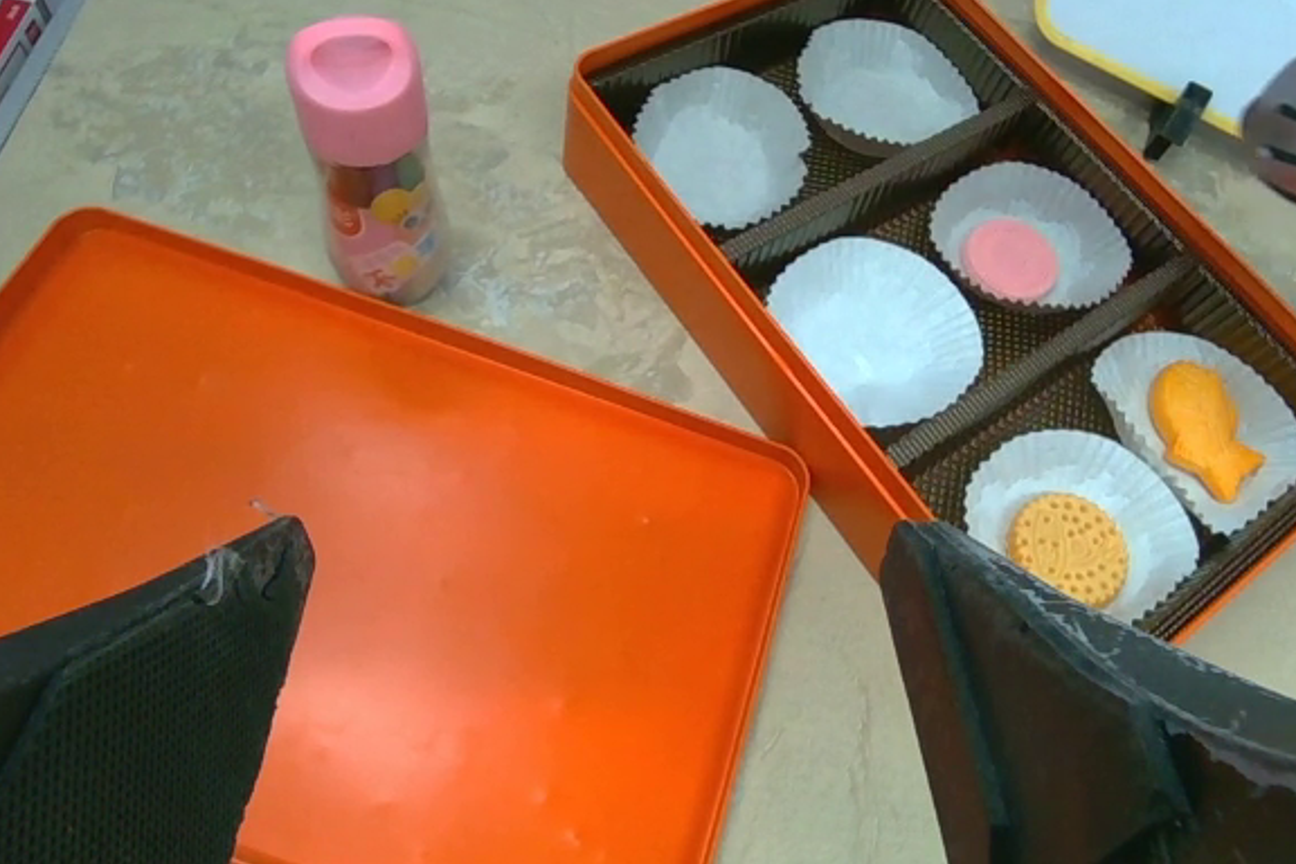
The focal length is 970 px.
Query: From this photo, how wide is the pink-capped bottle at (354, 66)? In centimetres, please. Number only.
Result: 3.7
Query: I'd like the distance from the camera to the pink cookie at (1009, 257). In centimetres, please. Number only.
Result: 44.0
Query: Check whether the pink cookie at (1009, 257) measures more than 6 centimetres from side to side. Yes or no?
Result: No
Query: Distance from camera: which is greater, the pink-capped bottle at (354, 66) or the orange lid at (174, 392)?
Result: orange lid
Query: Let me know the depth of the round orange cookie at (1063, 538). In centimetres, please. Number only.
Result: 38.2
